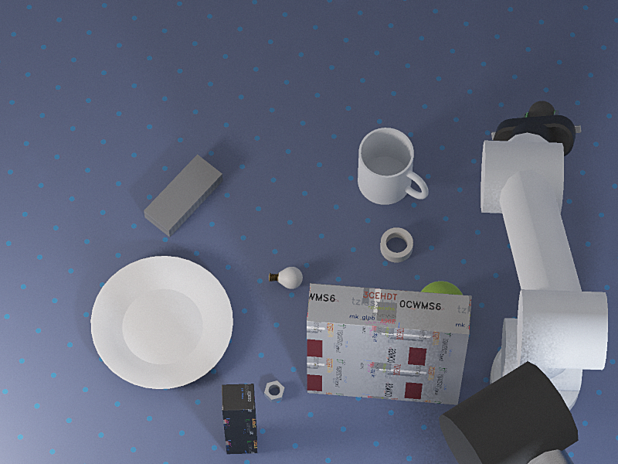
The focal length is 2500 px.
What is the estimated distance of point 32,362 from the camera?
3.574m

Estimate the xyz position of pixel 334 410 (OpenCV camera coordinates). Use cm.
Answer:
(3.6, 25.2, 354.6)

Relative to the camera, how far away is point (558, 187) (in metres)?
3.342

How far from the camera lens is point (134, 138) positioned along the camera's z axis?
3711 millimetres

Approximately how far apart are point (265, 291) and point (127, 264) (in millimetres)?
204

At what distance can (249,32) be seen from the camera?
3.779 meters

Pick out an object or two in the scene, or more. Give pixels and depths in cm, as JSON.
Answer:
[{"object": "box", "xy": [386, 343], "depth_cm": 334.4}, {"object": "bulb", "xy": [288, 278], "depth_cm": 359.2}]

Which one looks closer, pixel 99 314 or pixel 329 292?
pixel 329 292

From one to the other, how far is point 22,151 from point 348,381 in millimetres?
618

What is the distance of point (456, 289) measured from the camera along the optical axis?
3558 millimetres

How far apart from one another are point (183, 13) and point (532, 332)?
956mm

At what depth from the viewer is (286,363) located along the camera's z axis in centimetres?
357.3

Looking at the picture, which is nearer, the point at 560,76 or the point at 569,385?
the point at 569,385

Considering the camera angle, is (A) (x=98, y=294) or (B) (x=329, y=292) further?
(A) (x=98, y=294)

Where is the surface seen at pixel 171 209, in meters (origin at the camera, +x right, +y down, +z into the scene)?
(-0.199, -0.032, 3.638)

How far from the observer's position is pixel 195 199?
364.4 centimetres

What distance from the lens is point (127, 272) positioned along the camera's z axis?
11.832 feet

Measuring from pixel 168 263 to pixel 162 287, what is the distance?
0.117 feet
